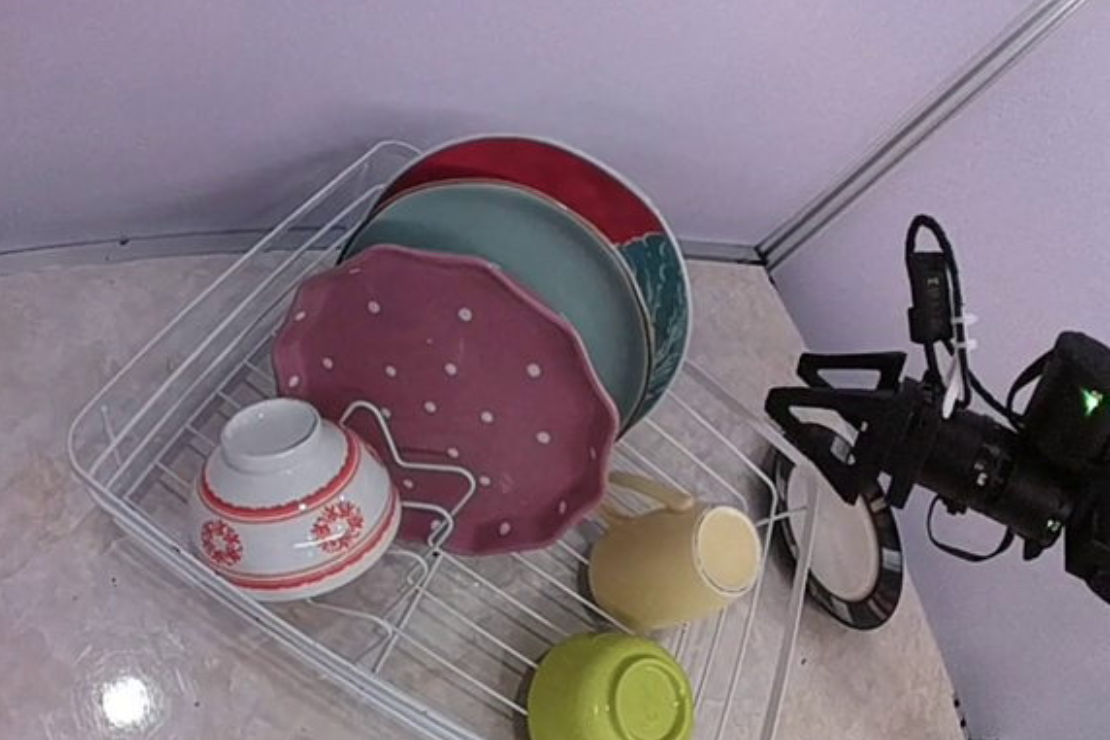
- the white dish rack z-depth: 42.2 cm
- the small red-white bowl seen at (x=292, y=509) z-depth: 29.5 cm
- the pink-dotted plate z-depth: 35.0 cm
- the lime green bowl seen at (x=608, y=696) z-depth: 37.4 cm
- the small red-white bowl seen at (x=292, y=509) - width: 9.4 cm
